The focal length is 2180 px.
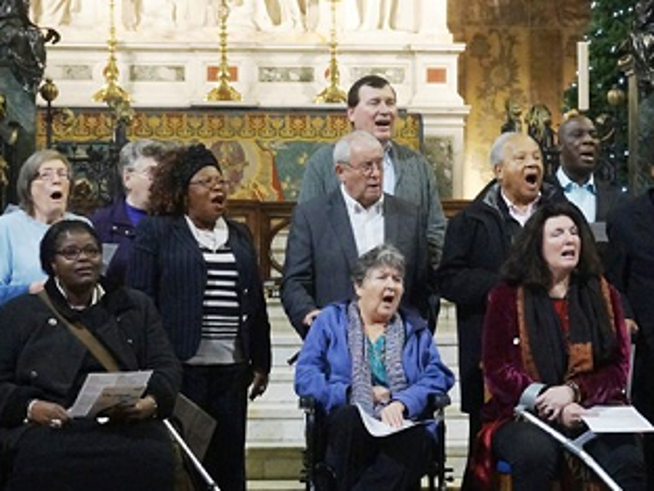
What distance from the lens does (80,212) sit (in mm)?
9415

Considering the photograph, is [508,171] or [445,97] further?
[445,97]

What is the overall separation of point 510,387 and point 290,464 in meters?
2.26

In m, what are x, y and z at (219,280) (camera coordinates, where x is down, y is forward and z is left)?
(0.12, 7.50, 0.37)

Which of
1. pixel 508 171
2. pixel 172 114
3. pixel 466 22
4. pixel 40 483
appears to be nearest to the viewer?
pixel 40 483

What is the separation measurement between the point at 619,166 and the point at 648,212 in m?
5.60

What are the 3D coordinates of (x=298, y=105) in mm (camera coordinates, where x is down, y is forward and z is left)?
(-1012, 15854, 205)

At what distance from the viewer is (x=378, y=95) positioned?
7974 millimetres

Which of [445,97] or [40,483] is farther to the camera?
[445,97]

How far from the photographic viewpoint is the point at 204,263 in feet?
24.5

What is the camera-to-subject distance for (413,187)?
326 inches

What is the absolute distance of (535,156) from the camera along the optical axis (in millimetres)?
7822

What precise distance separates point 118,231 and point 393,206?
98 centimetres

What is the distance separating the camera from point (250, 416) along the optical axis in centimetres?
988

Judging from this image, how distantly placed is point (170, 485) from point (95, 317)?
63 cm

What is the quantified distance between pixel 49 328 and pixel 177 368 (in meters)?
0.42

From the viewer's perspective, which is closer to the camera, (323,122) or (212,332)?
(212,332)

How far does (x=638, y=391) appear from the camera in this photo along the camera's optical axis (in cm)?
777

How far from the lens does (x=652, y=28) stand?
12.7m

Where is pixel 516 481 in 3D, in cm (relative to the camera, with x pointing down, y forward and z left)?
(77, 712, -62)

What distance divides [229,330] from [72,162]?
6.27 meters

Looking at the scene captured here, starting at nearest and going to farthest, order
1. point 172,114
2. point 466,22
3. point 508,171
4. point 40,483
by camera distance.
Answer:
1. point 40,483
2. point 508,171
3. point 172,114
4. point 466,22

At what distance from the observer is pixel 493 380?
733cm
